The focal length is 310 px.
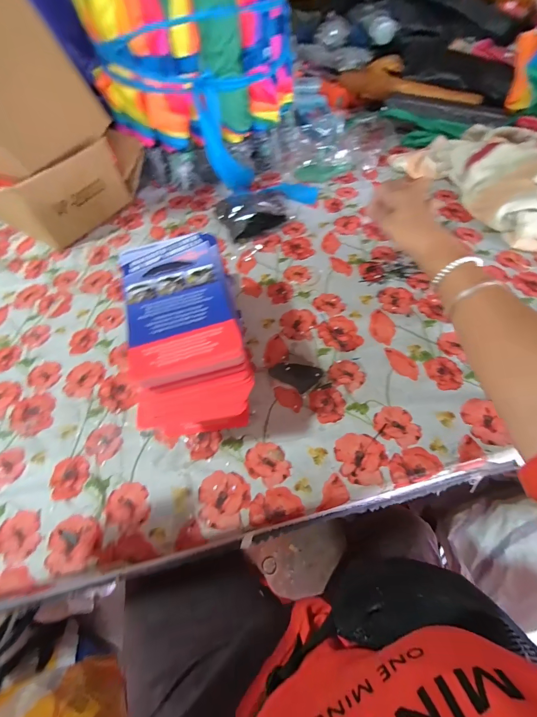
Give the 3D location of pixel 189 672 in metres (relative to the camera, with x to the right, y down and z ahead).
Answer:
(-0.086, 0.340, 0.332)

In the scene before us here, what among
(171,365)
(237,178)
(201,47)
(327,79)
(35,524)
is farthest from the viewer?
(327,79)

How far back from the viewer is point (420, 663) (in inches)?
7.26

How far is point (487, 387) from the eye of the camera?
0.29 m

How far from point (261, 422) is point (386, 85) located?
779 mm

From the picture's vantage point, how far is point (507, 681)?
16.3 centimetres

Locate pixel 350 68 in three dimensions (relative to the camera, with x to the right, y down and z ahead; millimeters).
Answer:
(180, -636, 672)

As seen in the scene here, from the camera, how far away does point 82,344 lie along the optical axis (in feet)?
1.28

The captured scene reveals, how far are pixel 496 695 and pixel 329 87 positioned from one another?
95.6cm

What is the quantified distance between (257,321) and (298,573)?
79.2 centimetres

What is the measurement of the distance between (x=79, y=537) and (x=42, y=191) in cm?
45.9

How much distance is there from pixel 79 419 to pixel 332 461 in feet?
0.89

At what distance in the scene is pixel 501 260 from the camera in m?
0.42

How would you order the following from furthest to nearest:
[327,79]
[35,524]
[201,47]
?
[327,79], [201,47], [35,524]

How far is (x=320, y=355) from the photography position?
35.5cm

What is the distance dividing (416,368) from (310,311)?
14.2 centimetres

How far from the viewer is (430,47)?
0.64 metres

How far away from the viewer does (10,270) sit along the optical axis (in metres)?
0.48

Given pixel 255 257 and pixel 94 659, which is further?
pixel 94 659

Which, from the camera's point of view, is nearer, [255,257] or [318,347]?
[318,347]

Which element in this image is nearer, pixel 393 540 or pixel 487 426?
pixel 487 426

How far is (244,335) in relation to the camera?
0.38m

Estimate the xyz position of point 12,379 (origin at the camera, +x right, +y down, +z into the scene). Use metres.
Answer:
(-0.305, 0.025, 0.366)
